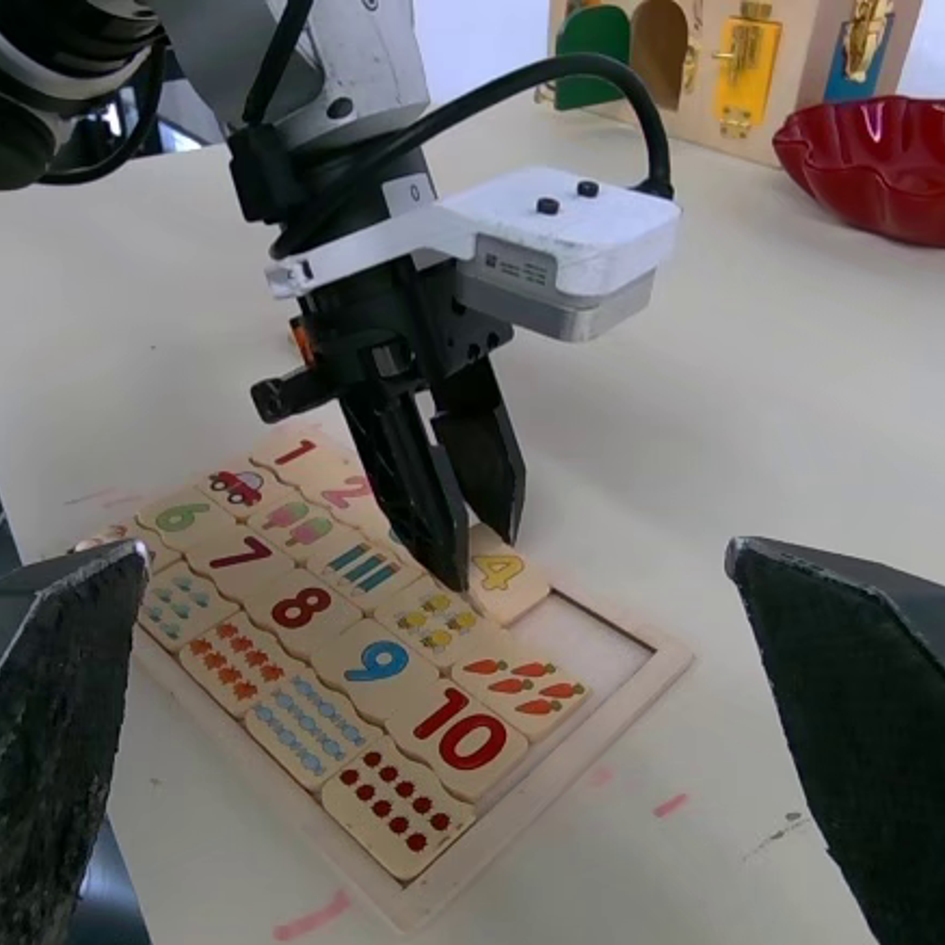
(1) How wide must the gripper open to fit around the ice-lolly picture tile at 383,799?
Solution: about 3.5 centimetres
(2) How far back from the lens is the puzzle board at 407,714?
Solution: about 25.1 centimetres
